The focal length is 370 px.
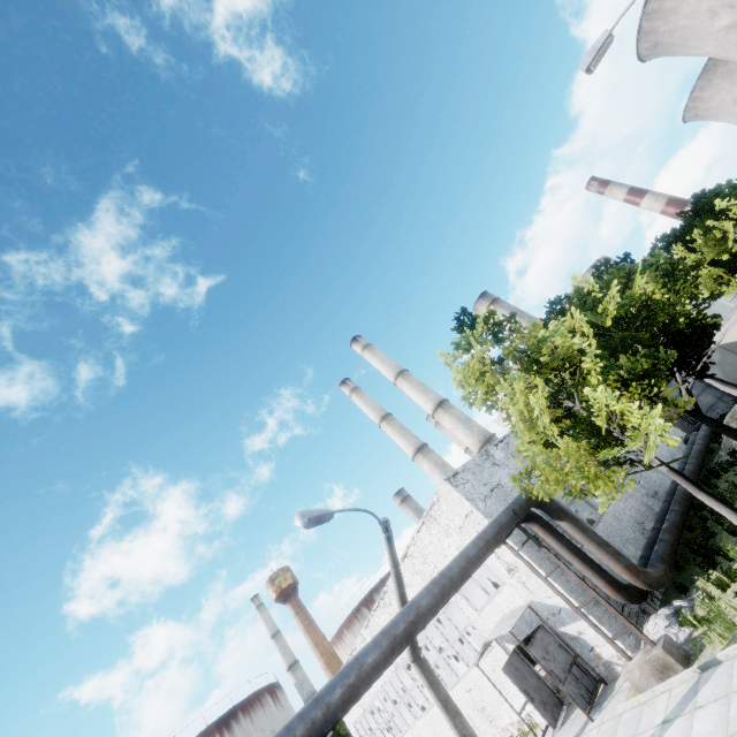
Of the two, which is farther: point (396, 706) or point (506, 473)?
point (396, 706)

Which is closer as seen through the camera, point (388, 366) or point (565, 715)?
point (565, 715)

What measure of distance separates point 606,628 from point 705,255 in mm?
20290

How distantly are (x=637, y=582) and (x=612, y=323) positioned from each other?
834 centimetres

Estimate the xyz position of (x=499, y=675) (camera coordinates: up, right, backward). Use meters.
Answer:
(-13.03, 5.55, -15.64)

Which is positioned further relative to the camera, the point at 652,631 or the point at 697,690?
the point at 652,631

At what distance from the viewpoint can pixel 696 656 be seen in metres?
9.16

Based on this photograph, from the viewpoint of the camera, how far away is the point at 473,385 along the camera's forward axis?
11.7 m

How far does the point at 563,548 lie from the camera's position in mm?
12742

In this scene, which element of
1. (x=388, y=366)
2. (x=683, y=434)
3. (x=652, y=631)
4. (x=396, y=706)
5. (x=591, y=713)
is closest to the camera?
(x=652, y=631)

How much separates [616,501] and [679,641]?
7.56 meters

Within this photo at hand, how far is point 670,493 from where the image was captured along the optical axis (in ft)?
54.5

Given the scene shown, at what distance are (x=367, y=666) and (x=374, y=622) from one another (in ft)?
55.5

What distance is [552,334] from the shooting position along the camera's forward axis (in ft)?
34.9

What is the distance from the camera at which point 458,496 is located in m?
15.1

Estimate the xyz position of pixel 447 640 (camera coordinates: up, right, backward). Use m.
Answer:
(-13.04, 3.78, -17.64)

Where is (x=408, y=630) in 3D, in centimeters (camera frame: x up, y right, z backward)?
(-598, 91, -841)

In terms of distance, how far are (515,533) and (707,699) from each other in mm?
6510

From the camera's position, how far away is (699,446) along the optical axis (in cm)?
1873

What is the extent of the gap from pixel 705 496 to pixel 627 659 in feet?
17.3

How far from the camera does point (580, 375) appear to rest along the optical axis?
10.7 meters

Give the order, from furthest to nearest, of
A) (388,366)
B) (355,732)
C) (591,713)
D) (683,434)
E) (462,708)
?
(388,366) > (355,732) > (683,434) > (462,708) > (591,713)

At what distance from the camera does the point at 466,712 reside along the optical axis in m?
17.7
